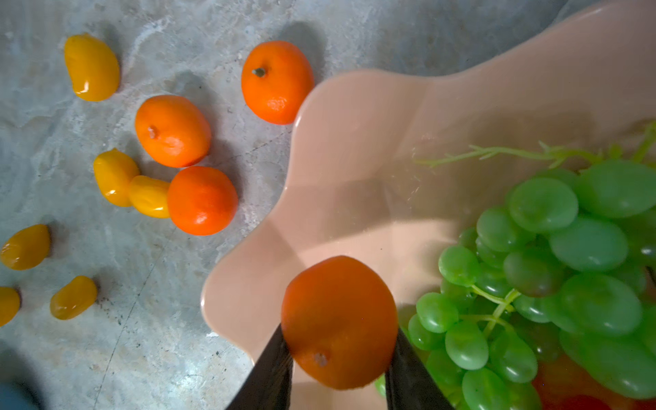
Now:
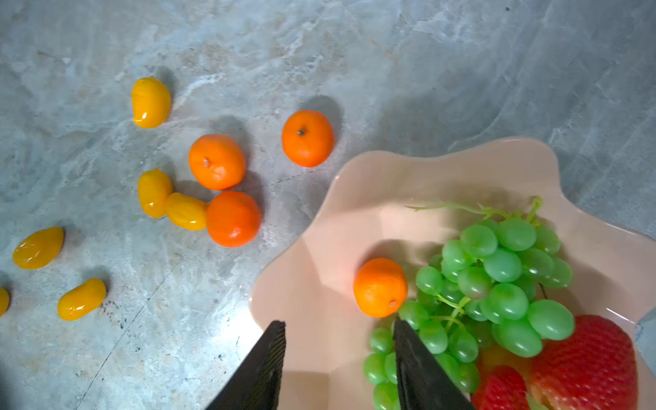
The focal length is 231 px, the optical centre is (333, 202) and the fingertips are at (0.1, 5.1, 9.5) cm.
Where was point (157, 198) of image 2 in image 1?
[118, 184]
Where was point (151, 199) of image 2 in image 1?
[111, 186]
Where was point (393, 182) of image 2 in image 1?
[392, 125]
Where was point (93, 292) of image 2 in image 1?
[83, 290]
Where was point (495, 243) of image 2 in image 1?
[575, 207]
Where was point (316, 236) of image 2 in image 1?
[289, 217]
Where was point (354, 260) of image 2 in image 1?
[351, 242]
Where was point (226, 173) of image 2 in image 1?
[181, 144]
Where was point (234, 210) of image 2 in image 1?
[195, 190]
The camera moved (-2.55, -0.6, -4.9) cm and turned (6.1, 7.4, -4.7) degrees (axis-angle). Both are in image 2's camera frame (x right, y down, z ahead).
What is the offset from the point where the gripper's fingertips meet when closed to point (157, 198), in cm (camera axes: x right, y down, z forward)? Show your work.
Same point in image 1: (118, 184)
Lens distortion: small
Corrected for the turn = (118, 184) rotated by (-6.1, -7.4, 4.7) degrees = (58, 187)
Shift in x = 58 - 157 = -99 px
Pixels from centre = 58 - 333 = -275 px
Depth = (focal length × move right - pixels from centre × move ahead) / shift = (231 × (-2.55) - (-275) × (-4.9)) / (-99) = (-589.05 - 1347.5) / (-99) = -1936.55 / (-99) = 19.6 cm
Right of the camera = (x - centre x) × depth / focal length = (157 - 333) × 19.6 / 231 = -14.9 cm
Down from the camera = (y - centre y) × depth / focal length = (198 - 202) × 19.6 / 231 = -0.3 cm
Offset = (right, down, depth) - fingertips = (-14.9, -0.3, 19.6) - (0.1, 5.1, 9.5) = (-15.0, -5.4, 10.1) cm
Between the fingers? no
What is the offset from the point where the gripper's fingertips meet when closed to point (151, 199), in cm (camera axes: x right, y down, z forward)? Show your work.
Same point in image 1: (111, 186)
Lens distortion: small
Corrected for the turn = (111, 186) rotated by (-6.1, -7.4, 4.7) degrees = (48, 188)
Shift in x = 48 - 151 = -103 px
Pixels from centre = 48 - 333 = -285 px
Depth = (focal length × move right - pixels from centre × move ahead) / shift = (231 × (-2.55) - (-285) × (-4.9)) / (-103) = (-589.05 - 1396.5) / (-103) = -1985.55 / (-103) = 19.3 cm
Right of the camera = (x - centre x) × depth / focal length = (151 - 333) × 19.3 / 231 = -15.2 cm
Down from the camera = (y - centre y) × depth / focal length = (199 - 202) × 19.3 / 231 = -0.3 cm
Offset = (right, down, depth) - fingertips = (-15.2, -0.3, 19.3) - (0.1, 5.1, 9.5) = (-15.3, -5.4, 9.8) cm
Between the fingers? no
